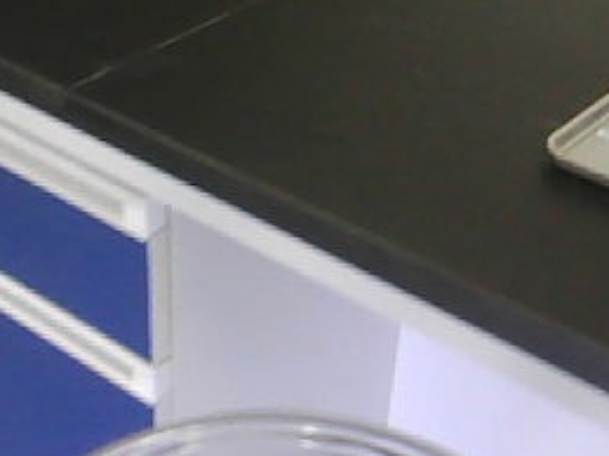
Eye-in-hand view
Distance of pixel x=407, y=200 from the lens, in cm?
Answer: 62.8 cm
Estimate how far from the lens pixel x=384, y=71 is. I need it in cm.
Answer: 75.0 cm
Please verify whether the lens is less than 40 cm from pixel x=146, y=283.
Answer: no
